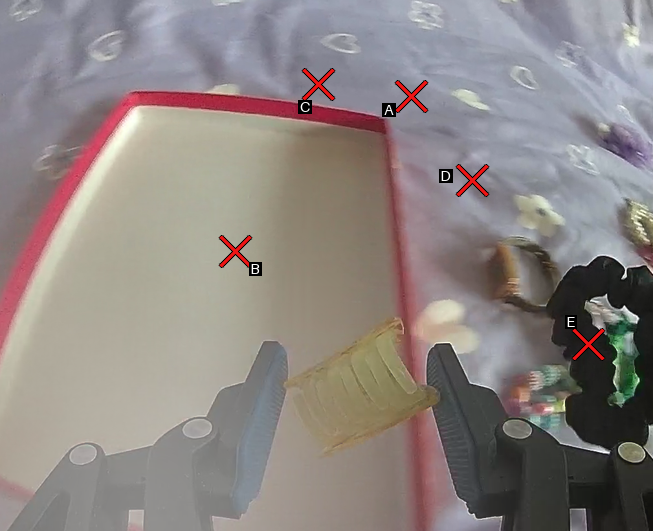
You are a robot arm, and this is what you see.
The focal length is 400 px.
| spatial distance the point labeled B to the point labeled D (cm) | 19.3 |
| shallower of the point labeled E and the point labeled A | point labeled E |
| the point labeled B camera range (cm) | 23.3 |
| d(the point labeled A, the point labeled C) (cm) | 8.8 |
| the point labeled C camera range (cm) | 33.8 |
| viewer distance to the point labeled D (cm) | 30.2 |
